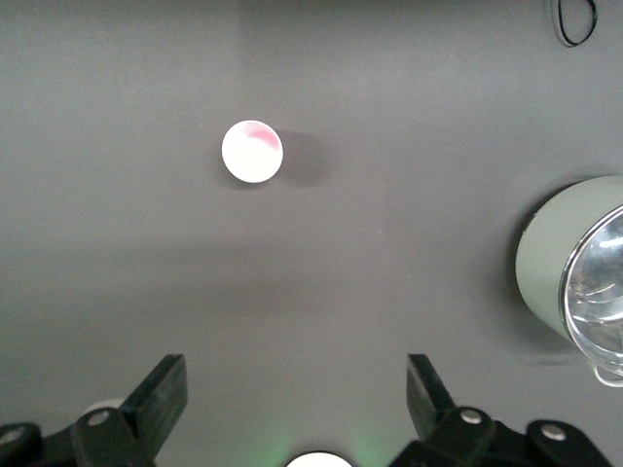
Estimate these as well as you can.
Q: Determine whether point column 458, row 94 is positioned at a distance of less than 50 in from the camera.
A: Yes.
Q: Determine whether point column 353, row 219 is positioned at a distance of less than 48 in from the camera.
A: Yes.
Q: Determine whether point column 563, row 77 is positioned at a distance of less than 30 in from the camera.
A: Yes.
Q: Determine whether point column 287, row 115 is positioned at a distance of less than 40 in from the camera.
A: Yes.
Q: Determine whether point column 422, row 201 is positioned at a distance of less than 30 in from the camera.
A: Yes.
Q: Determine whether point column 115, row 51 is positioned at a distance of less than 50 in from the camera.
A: Yes.
